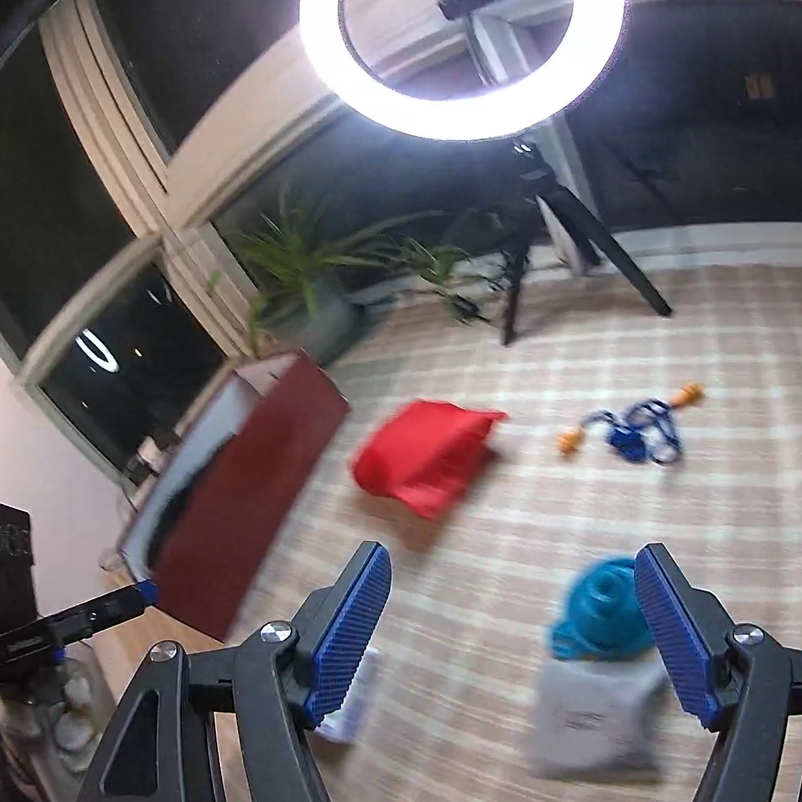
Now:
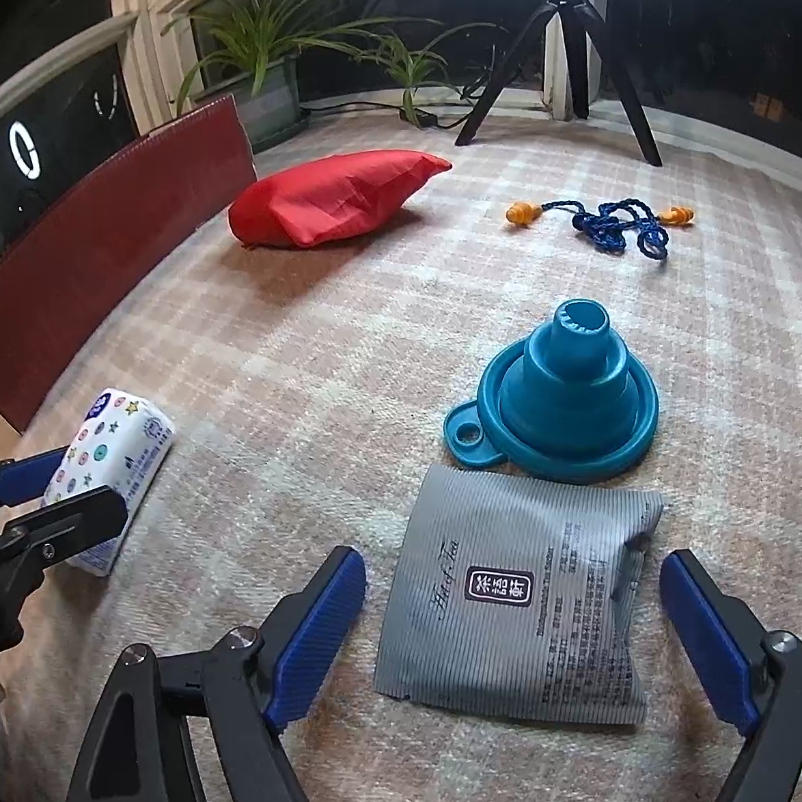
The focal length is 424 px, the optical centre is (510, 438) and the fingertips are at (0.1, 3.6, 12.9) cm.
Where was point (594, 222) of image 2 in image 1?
[623, 438]
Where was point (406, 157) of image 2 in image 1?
[472, 424]
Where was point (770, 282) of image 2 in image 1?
[767, 435]
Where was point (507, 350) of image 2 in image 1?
[576, 577]
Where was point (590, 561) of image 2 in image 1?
[631, 704]
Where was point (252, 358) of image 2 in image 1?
[416, 597]
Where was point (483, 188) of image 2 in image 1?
[536, 407]
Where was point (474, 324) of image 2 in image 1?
[553, 558]
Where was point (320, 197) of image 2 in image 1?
[425, 475]
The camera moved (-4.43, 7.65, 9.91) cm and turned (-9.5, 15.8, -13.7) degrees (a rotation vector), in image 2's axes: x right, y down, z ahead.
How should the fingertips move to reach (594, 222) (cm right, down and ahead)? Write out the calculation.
In image 1: (623, 438)
Lens distortion: too large to triangulate
Depth ~ 20.6 cm
Right of the camera ~ 4.6 cm
Down from the camera ~ -11.8 cm
From the fingertips = (right, down, depth) - fingertips = (4.6, -11.8, 20.6) - (0.1, 3.6, 12.9) = (4.5, -15.4, 7.7) cm
Between the fingers? no
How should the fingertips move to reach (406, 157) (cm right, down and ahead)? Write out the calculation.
In image 1: (472, 424)
Lens distortion: too large to triangulate
Depth ~ 19.2 cm
Right of the camera ~ -5.8 cm
Down from the camera ~ -15.6 cm
From the fingertips = (right, down, depth) - fingertips = (-5.8, -15.6, 19.2) - (0.1, 3.6, 12.9) = (-5.9, -19.2, 6.3) cm
Between the fingers? no
